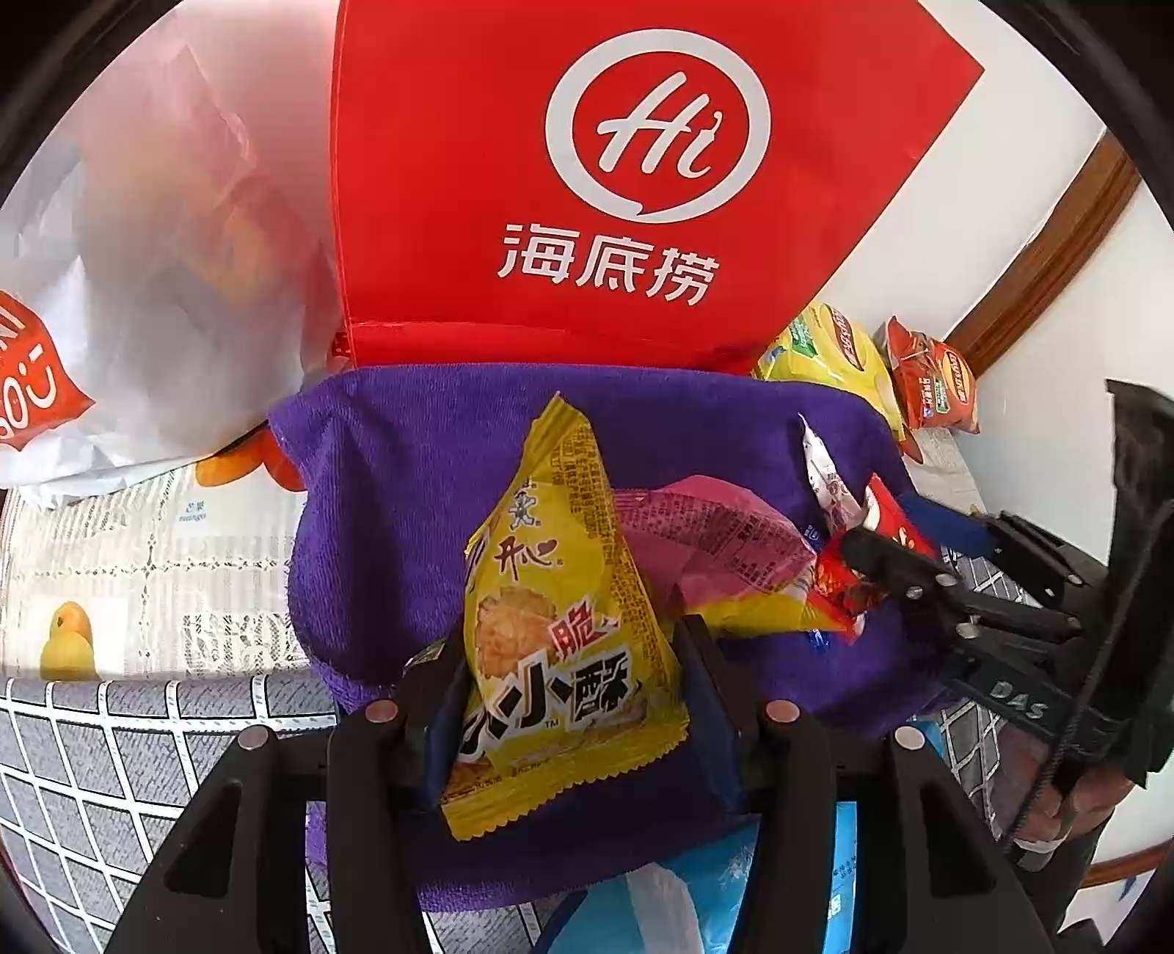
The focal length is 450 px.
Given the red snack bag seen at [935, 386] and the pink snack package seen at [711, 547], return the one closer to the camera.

the pink snack package

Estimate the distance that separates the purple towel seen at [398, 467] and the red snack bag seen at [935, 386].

500 millimetres

